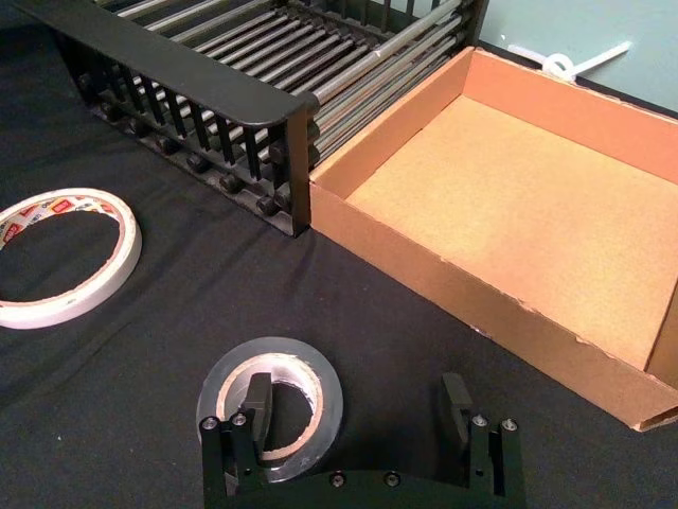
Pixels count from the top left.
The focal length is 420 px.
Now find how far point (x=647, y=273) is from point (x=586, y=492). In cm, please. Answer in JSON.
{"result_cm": 13.7}
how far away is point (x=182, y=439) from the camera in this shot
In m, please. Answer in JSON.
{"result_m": 0.182}
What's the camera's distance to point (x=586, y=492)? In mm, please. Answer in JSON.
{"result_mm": 172}
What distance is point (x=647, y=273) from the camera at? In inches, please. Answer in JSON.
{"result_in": 9.5}
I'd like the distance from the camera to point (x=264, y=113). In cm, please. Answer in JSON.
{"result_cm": 18.2}
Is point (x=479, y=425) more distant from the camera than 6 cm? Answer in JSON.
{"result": true}
